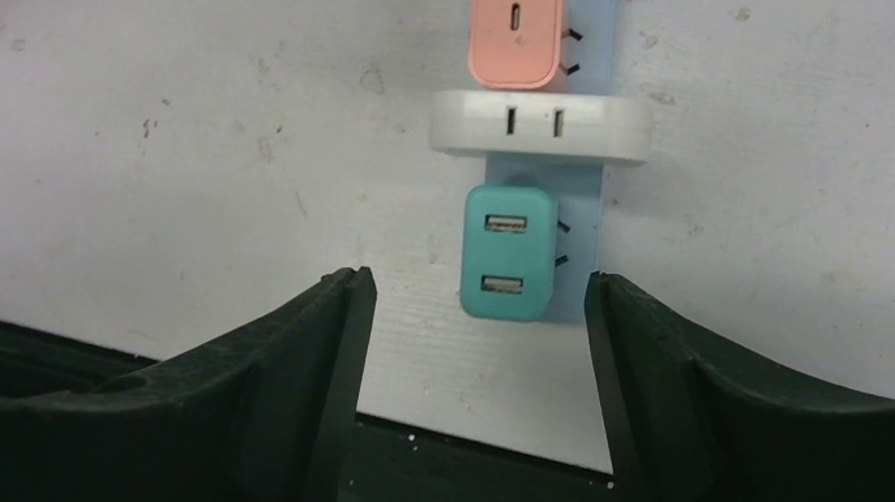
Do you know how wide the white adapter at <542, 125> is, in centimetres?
1.6 centimetres
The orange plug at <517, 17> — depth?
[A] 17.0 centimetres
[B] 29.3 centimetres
[A] 17.0 centimetres
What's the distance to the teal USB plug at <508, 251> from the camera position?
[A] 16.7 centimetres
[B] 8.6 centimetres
[A] 16.7 centimetres
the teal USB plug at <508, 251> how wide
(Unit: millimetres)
28 millimetres
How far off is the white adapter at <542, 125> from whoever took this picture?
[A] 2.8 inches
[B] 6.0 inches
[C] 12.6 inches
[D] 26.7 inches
[B] 6.0 inches
